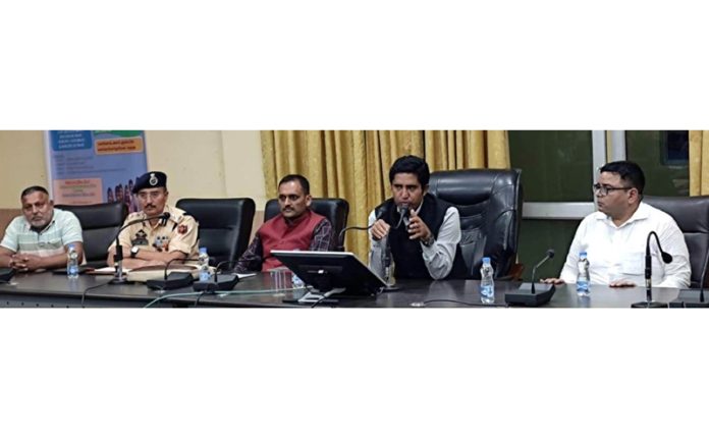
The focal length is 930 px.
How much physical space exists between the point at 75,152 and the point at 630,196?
13.7 feet

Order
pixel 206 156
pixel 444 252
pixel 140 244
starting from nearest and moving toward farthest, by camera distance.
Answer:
pixel 444 252 → pixel 140 244 → pixel 206 156

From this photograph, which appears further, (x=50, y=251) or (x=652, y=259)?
(x=50, y=251)

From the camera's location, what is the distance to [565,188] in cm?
504

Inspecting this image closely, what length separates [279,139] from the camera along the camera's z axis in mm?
5461

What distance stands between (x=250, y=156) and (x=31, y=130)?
1970 millimetres

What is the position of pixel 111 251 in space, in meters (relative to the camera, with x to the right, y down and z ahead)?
(-1.19, 0.16, 4.52)

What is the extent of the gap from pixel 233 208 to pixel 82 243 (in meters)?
0.92

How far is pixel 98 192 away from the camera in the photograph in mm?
6348

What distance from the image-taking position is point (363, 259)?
535 centimetres

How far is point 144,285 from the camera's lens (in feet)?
12.4

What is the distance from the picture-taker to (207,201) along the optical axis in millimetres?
4734

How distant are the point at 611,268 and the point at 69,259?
7.86 ft

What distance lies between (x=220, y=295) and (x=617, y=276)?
1.52m

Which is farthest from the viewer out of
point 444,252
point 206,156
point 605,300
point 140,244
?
point 206,156

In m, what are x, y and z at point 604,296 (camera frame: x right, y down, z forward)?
(0.84, 0.26, 3.10)

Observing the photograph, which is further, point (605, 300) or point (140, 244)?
point (140, 244)

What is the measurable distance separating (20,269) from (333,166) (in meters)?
1.80

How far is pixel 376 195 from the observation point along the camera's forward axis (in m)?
5.23

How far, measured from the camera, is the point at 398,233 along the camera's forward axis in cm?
391

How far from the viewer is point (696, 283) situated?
360 centimetres

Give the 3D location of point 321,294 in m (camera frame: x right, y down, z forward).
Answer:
(-0.12, 0.27, 3.29)

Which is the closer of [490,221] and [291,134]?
[490,221]
